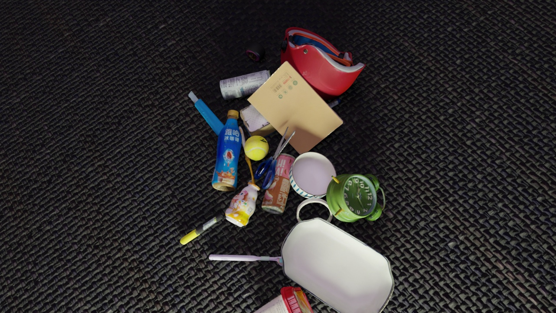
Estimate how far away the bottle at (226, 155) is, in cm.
105.6
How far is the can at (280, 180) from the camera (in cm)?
100.6
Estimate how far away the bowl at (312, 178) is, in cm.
98.8
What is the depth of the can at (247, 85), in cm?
112.9
